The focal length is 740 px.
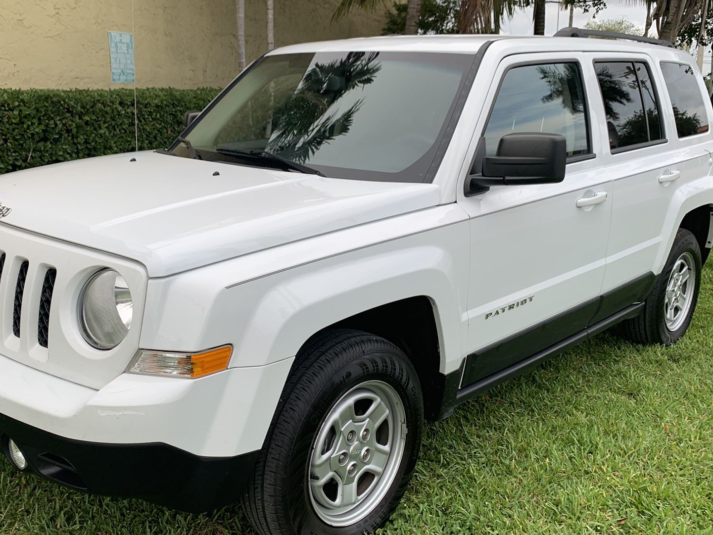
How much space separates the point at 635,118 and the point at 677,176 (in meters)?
0.53

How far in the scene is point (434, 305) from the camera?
2.95 metres

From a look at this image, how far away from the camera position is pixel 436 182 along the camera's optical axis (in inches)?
118

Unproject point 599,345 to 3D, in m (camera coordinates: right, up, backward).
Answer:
(1.64, -0.53, -5.14)

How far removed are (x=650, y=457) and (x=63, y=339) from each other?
2.75 metres

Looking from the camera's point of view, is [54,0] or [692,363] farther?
[54,0]

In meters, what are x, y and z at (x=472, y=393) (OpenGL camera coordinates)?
(0.51, -0.56, -3.32)

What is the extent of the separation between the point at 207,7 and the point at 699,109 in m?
7.87

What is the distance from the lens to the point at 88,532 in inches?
113

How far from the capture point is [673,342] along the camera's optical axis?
16.9ft

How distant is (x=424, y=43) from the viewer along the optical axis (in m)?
3.62

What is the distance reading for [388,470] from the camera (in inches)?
119

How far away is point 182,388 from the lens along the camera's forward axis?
2.16 m

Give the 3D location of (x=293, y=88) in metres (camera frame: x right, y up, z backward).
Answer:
(-0.32, 0.90, -3.71)

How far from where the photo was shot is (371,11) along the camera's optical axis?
46.6 feet

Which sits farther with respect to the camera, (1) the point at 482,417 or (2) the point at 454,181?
(1) the point at 482,417

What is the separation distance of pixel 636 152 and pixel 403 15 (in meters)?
10.3

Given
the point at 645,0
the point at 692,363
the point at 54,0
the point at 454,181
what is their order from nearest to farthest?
the point at 454,181 < the point at 692,363 < the point at 54,0 < the point at 645,0

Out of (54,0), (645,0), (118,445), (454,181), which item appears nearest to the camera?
(118,445)

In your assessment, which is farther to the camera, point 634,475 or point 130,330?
point 634,475

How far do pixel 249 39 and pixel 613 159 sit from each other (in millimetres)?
8923

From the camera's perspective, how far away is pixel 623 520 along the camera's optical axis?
3129mm

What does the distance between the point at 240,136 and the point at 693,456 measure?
2.67 m
